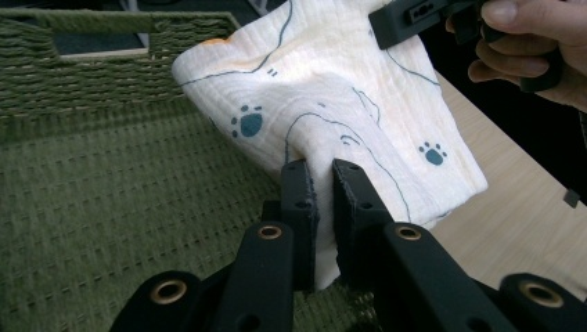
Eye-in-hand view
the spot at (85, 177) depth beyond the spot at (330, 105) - 5.5 inches
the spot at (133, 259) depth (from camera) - 10.3 inches
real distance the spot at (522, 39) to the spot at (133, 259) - 13.3 inches
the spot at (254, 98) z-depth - 5.5 inches
